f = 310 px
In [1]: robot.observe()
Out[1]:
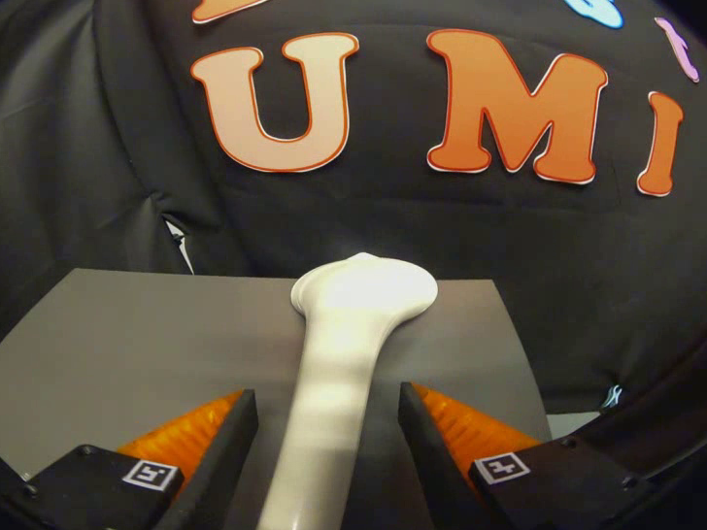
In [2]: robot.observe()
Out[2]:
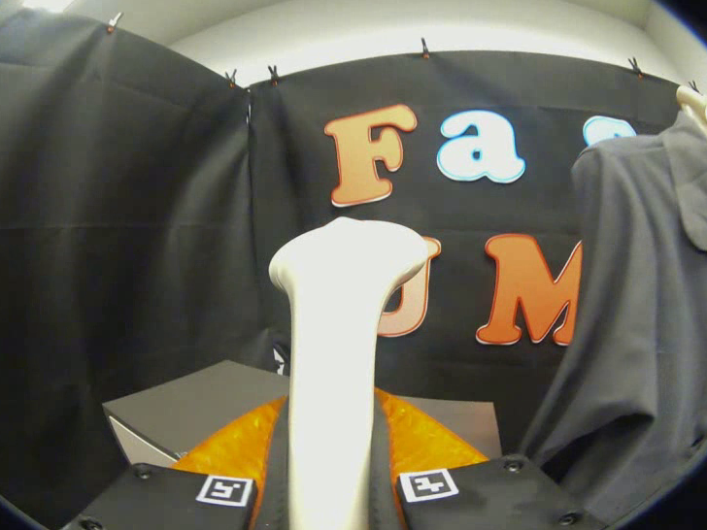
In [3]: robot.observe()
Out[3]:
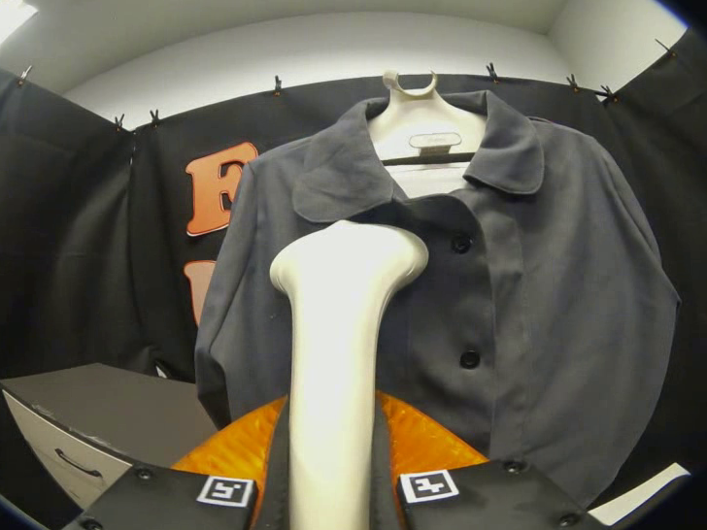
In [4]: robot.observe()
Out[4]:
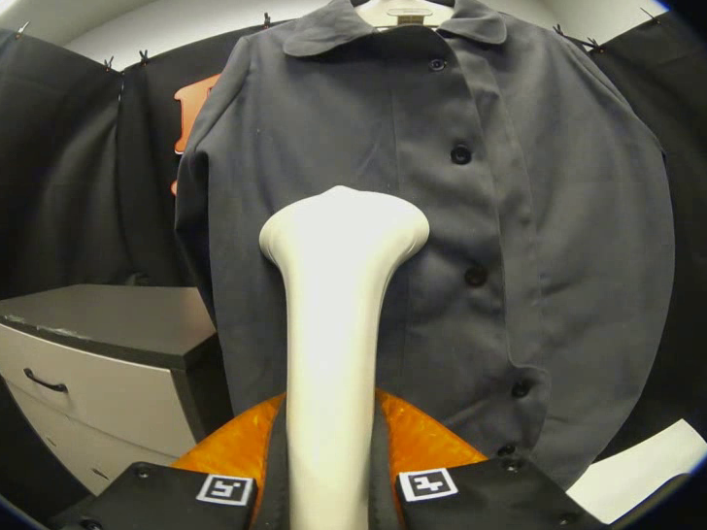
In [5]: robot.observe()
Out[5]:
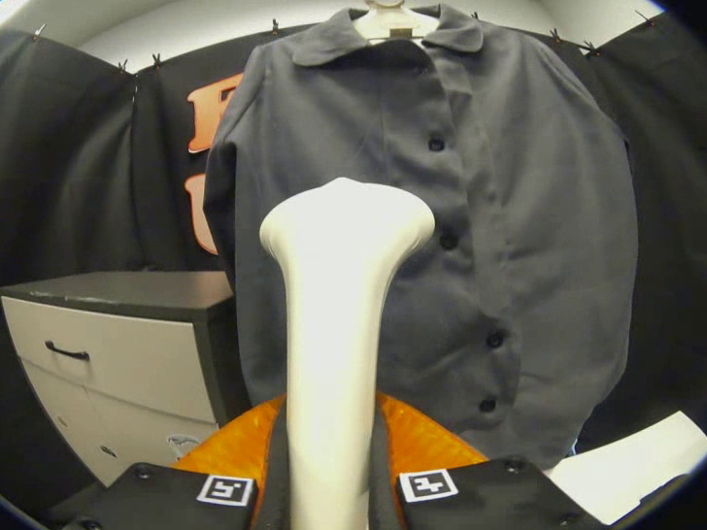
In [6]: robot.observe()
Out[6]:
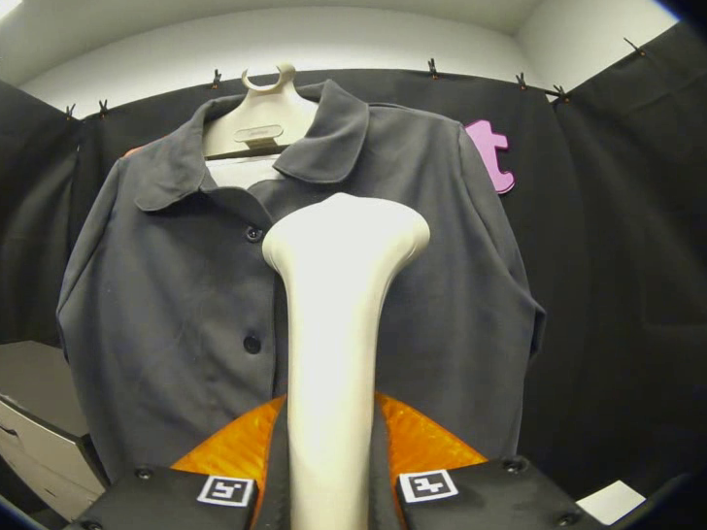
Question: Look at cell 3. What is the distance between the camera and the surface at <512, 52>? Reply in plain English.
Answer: It's roughly 1261 millimeters from the lens.

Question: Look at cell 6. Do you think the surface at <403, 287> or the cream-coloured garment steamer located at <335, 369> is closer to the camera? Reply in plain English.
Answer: The cream-coloured garment steamer located at <335, 369> is closer.

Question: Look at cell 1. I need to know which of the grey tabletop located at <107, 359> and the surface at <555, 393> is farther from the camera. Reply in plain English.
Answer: The farther one is the surface at <555, 393>.

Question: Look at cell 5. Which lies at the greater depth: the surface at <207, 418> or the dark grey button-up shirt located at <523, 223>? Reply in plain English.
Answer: The surface at <207, 418>.

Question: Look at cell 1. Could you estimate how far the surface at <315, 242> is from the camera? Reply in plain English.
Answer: About 697 millimeters.

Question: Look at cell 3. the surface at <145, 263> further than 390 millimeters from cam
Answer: yes

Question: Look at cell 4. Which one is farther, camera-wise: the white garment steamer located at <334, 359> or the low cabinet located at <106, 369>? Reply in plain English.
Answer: The low cabinet is further away.

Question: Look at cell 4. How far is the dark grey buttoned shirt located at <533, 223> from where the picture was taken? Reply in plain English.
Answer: 205 millimeters.

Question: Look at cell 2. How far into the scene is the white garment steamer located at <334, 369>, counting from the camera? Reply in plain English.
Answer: 115 millimeters from the camera.

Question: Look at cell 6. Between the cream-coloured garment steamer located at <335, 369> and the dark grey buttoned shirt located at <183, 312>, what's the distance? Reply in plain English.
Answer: Close to 174 millimeters.

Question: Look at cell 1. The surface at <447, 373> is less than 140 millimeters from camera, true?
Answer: no

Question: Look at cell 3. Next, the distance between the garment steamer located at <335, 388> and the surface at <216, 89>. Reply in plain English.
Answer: Best guess: 1814 millimeters.

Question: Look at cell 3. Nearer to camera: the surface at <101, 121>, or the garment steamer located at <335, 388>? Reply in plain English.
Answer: The garment steamer located at <335, 388> is the nearer one.

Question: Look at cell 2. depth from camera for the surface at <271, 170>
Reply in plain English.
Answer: The depth is 945 millimeters.

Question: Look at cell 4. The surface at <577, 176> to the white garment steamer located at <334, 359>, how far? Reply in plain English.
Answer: The distance is about 247 millimeters.

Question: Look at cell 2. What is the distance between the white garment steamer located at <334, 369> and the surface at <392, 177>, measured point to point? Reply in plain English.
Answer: It comes to 796 millimeters.

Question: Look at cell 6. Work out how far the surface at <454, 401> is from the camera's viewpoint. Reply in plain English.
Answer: Roughly 200 millimeters.

